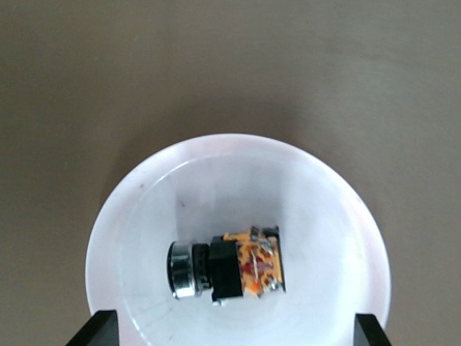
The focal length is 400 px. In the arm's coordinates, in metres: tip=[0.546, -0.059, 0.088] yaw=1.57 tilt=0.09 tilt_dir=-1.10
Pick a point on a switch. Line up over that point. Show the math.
Switch: pixel (239, 267)
Going straight down, the gripper lands at: (255, 264)
Gap right in the image: about -0.009 m
Gap up in the image: about -0.001 m
Image right, in the arm's axes = (cos(yaw), sin(yaw)) = (cos(1.57), sin(1.57)) = (0.001, 1.000)
Image up, in the arm's axes = (-sin(yaw), cos(yaw)) = (-1.000, 0.001)
Move = gap right * image right + gap up * image up = -0.009 * (0.001, 1.000) + (-0.001) * (-1.000, 0.001) = (0.001, -0.009) m
Target = tip + move = (0.546, -0.059) + (0.001, -0.009) = (0.547, -0.068) m
Distance to move = sqrt(0.001^2 + (-0.009)^2) = 0.009 m
Lined up already (within 0.02 m)? 0.009 < 0.02, so yes
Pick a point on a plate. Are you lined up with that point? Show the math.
Plate: pixel (243, 180)
Going straight down, the gripper lands at: (255, 264)
Gap right in the image: about -0.008 m
Gap up in the image: about 0.044 m
Image right, in the arm's axes = (cos(yaw), sin(yaw)) = (cos(1.57), sin(1.57)) = (0.001, 1.000)
Image up, in the arm's axes = (-sin(yaw), cos(yaw)) = (-1.000, 0.001)
Move = gap right * image right + gap up * image up = -0.008 * (0.001, 1.000) + 0.044 * (-1.000, 0.001) = (-0.044, -0.008) m
Target = tip + move = (0.546, -0.059) + (-0.044, -0.008) = (0.502, -0.067) m
Distance to move = sqrt((-0.044)^2 + (-0.008)^2) = 0.045 m
Lined up (within 0.02 m)? 0.045 >= 0.02, so no
